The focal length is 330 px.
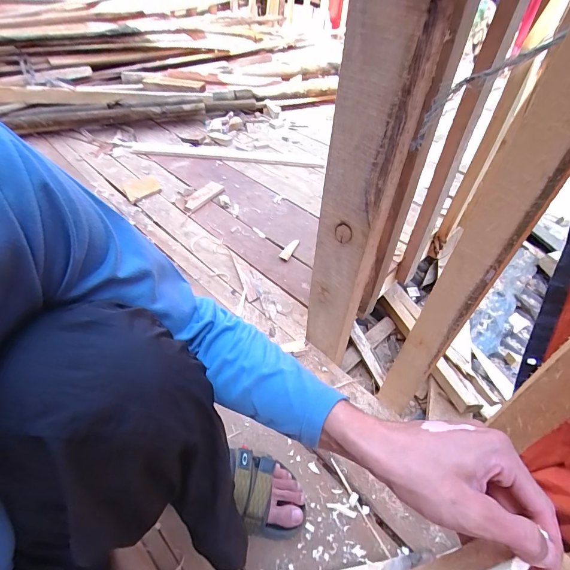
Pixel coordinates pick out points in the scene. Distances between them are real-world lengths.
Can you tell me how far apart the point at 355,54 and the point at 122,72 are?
2.120 m

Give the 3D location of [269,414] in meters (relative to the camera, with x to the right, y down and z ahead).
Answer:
(-0.015, 0.122, 0.313)

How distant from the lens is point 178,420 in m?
0.220

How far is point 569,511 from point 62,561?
858 mm

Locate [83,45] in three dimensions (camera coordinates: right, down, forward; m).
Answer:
(-1.189, -1.415, 1.969)

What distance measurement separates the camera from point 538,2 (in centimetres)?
59.4

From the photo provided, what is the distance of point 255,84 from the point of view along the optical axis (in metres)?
1.913

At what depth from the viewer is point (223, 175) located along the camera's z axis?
4.307 ft

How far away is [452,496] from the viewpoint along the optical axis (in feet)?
0.704

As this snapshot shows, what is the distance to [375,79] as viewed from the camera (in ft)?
1.173

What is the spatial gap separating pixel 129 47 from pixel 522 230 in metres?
2.496

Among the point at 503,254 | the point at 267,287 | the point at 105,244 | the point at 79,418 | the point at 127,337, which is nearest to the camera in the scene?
the point at 79,418

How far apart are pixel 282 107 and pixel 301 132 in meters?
0.241

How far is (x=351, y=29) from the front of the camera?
13.62 inches

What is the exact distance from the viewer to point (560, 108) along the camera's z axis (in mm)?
263

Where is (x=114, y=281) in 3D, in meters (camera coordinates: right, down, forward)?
(-0.132, -0.003, 0.258)

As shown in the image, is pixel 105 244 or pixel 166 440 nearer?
pixel 166 440

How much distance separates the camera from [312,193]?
1212 mm

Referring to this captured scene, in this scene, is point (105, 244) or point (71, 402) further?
point (105, 244)

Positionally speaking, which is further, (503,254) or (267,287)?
(267,287)

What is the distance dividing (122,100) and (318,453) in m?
1.743

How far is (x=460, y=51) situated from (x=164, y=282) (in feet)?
1.668

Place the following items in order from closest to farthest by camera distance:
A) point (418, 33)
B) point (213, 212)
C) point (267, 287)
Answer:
point (418, 33) < point (267, 287) < point (213, 212)
